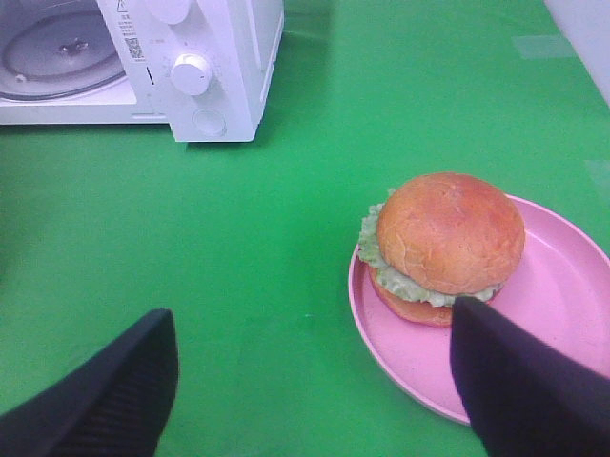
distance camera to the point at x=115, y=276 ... 44.3 cm
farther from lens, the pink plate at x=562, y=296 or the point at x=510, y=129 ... the point at x=510, y=129
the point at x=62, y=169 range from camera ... 54.8 cm
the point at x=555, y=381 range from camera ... 8.3 cm
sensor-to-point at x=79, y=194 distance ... 51.8 cm
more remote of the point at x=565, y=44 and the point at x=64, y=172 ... the point at x=565, y=44
